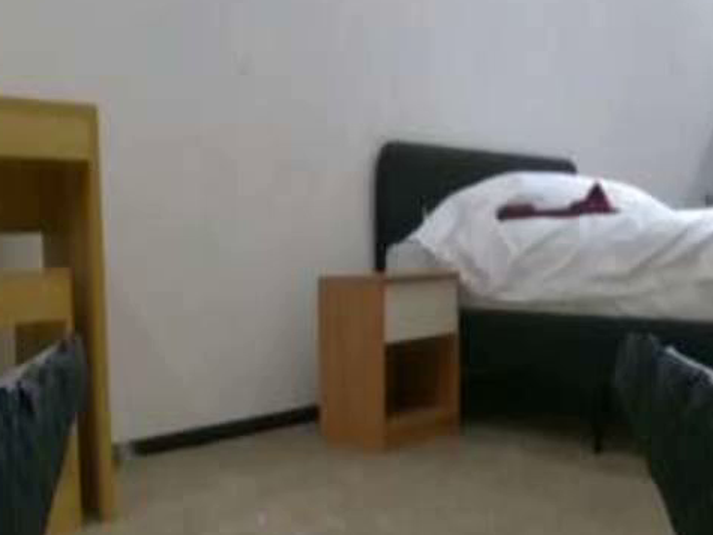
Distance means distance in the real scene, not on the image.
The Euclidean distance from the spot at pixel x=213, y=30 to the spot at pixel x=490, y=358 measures 4.3 feet.
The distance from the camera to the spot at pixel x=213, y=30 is 8.5 feet.
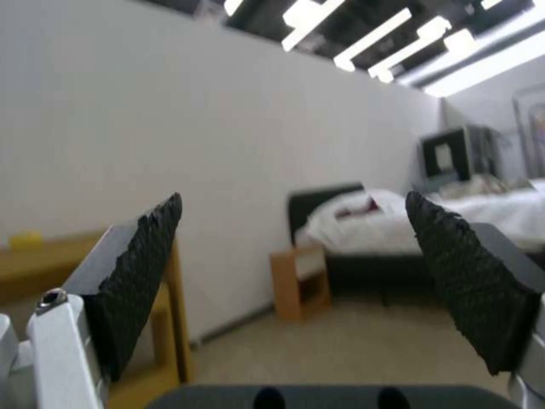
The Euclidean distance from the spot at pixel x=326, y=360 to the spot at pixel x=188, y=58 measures 6.9 feet.
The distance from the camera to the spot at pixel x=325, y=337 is 6.4 feet.
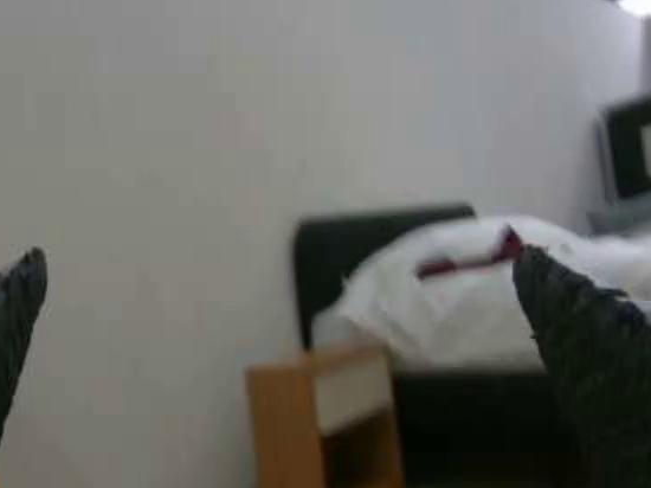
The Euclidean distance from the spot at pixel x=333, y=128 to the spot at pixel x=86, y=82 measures 3.9 feet.
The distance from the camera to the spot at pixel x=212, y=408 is 7.0 feet.
